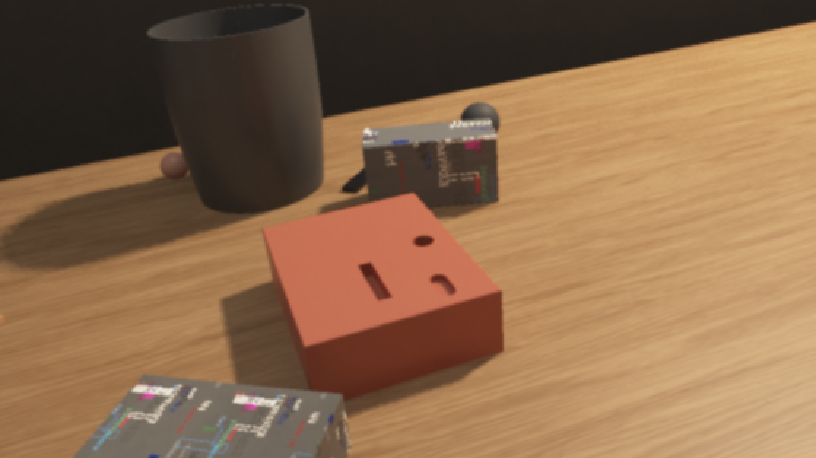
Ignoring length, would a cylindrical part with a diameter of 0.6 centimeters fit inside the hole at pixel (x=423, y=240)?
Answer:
yes
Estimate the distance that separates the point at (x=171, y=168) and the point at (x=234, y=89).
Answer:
16.2 centimeters
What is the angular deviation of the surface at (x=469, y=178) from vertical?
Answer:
0°
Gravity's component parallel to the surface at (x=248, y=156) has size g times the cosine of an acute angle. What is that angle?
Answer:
4°
